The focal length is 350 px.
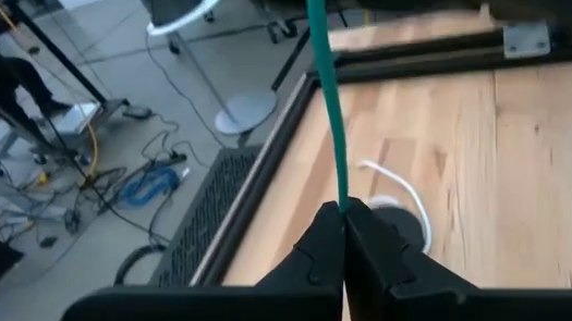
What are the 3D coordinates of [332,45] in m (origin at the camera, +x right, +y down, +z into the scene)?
(0.088, -0.215, 0.648)

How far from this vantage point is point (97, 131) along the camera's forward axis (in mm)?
2756

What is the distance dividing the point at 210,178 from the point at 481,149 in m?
0.616

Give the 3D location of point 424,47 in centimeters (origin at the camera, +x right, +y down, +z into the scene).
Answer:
(20.9, -17.1, 51.4)

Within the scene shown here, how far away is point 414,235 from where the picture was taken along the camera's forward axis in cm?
30.7

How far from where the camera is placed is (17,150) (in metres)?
3.034

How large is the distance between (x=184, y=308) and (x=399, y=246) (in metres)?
0.049

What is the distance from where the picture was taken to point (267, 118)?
1.983 m

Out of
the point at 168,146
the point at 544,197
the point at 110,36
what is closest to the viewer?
the point at 544,197

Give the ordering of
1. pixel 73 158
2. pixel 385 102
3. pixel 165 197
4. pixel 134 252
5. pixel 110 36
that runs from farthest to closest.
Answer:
pixel 110 36
pixel 73 158
pixel 165 197
pixel 134 252
pixel 385 102

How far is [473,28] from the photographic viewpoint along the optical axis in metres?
0.514

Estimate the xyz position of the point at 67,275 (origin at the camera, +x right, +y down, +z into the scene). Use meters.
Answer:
(-1.039, 0.550, 1.757)

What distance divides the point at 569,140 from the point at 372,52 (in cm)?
30.9

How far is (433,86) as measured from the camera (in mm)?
477

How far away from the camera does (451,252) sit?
316mm

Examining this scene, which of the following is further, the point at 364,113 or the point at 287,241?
the point at 364,113

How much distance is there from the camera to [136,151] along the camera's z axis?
7.614 feet

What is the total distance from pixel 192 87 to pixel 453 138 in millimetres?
2477

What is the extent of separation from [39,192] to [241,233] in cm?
258.5

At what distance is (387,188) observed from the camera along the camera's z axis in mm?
394

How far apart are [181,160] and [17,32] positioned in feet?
4.122

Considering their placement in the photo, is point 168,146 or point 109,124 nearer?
point 168,146

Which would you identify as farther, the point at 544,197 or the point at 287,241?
the point at 287,241
